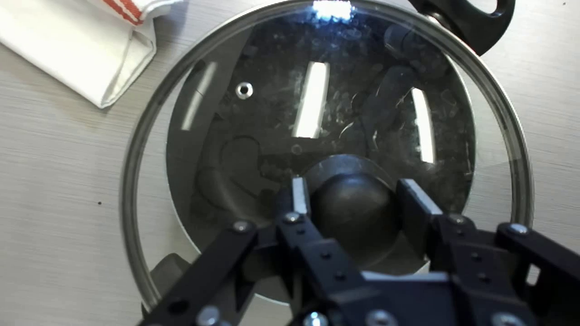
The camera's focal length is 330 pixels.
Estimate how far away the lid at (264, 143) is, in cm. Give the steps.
Real size: about 24.3 cm
Edge pixels: (123, 174), (503, 92)
Apparent size = sqrt((503 - 123)^2 + (174 - 92)^2) = 389 px
Distance from the camera = focal length * real size / apparent size = 330 * 24.3 / 389 = 20.6 cm
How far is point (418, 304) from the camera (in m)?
0.087
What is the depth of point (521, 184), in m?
0.211
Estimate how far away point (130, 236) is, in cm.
20.3
